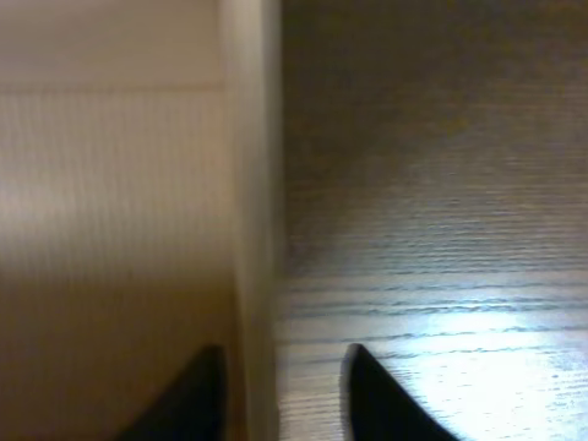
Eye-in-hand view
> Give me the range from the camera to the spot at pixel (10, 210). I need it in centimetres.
14.8 cm from the camera.
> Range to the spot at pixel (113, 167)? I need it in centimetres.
The spot at pixel (113, 167) sits about 14.8 cm away.
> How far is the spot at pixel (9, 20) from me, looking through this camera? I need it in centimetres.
Looks like 13.4 cm.
